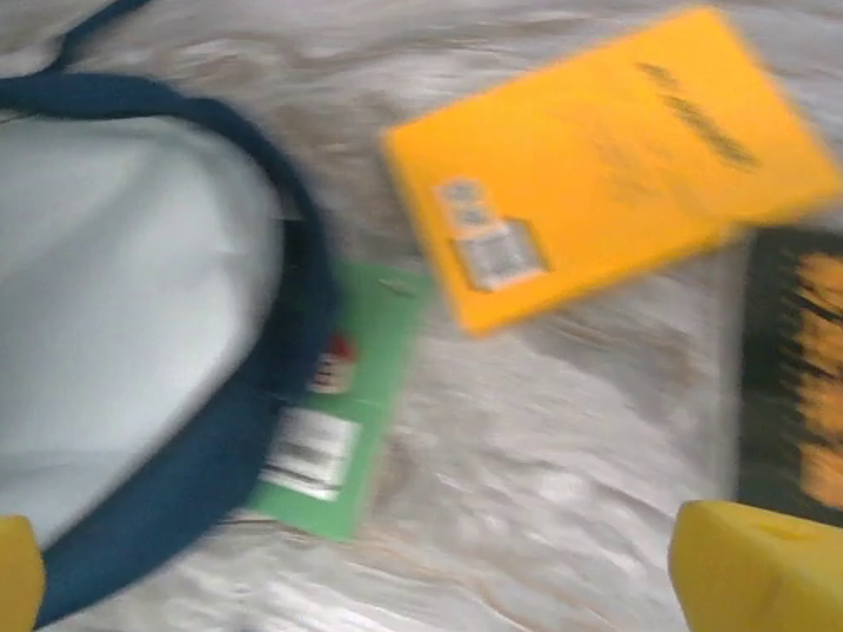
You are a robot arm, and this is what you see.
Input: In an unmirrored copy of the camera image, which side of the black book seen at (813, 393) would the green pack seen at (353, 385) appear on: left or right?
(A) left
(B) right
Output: A
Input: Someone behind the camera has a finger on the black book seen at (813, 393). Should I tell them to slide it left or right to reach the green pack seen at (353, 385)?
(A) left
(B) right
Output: A
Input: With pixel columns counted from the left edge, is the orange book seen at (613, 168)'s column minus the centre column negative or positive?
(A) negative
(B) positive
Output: B
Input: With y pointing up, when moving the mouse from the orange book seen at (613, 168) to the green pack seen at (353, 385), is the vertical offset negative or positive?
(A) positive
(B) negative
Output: B
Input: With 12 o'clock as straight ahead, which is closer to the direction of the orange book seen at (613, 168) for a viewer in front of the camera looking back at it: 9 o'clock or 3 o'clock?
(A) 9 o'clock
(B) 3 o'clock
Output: A
